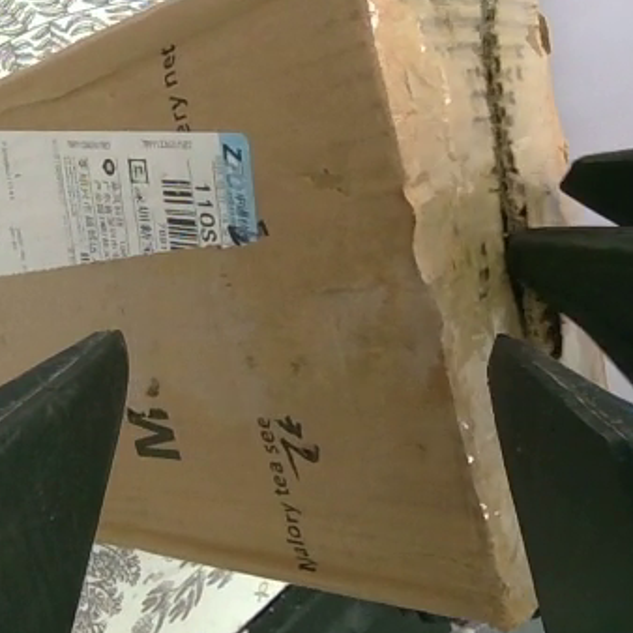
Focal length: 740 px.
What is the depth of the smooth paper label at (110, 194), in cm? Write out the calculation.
Actual size ≈ 3.5 cm
Edge pixels: (103, 133), (119, 258)
Size in the image = √((119 − 103)² + (258 − 133)²) = 126 px
Distance = focal length × actual size / size in the image = 740 × 3.5 / 126 = 20.6 cm
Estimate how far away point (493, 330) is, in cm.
17.7
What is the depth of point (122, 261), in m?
0.21
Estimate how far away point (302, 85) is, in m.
0.16
